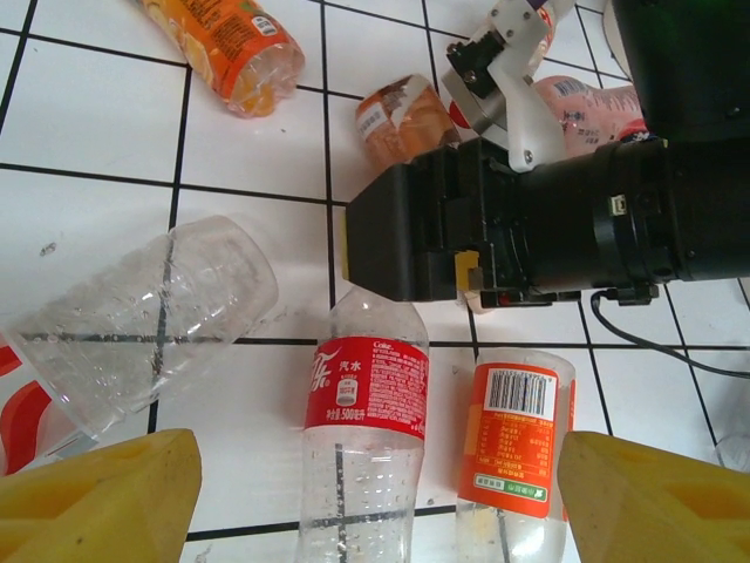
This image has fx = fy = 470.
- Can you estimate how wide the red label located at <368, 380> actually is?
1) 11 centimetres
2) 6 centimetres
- 2
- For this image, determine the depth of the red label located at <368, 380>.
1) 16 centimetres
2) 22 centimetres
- 2
